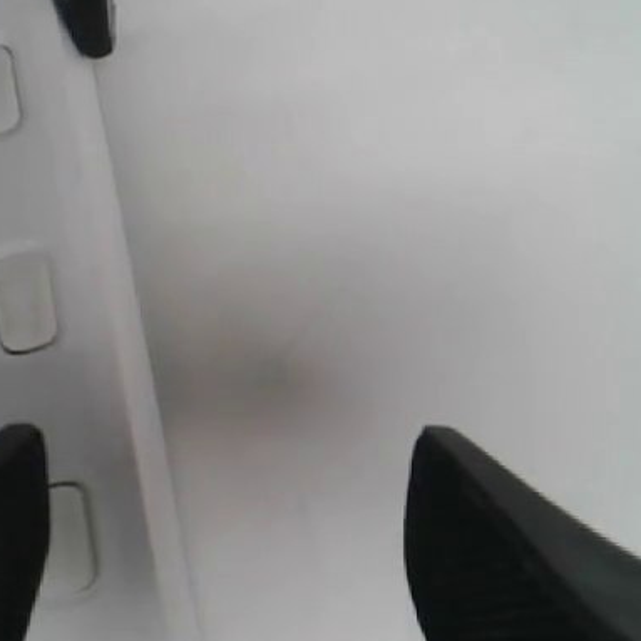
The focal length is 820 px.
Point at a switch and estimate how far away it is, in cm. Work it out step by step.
Position in the image: (22, 293)
Endpoints: (15, 253), (31, 351)
Span in the image = √((31 - 15)² + (351 - 253)²) = 99 px
Physical span ≈ 1.8 cm
Depth = focal length · physical span / span in the image = 820 · 1.8 / 99 = 14.9 cm
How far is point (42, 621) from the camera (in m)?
0.141
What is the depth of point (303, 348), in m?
0.169
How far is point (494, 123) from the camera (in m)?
0.172
